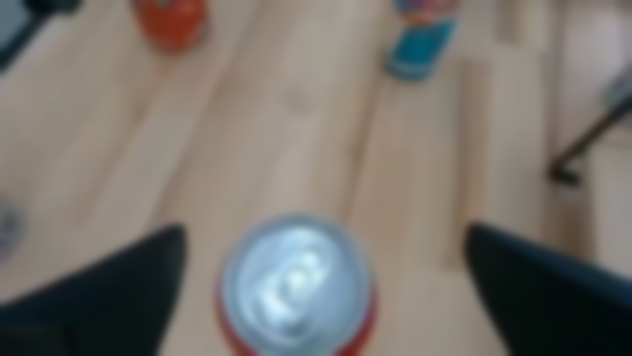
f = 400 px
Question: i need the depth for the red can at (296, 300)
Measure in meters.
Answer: 0.141 meters.

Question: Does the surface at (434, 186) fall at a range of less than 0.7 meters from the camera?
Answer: Yep.

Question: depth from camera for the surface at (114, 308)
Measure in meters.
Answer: 0.070 meters.

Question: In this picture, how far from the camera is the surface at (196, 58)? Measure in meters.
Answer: 0.359 meters.

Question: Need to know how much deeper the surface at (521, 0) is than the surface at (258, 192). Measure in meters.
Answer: 0.113 meters.

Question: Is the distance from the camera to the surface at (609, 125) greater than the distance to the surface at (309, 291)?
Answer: Yep.

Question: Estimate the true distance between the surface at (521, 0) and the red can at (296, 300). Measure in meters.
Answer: 0.413 meters.

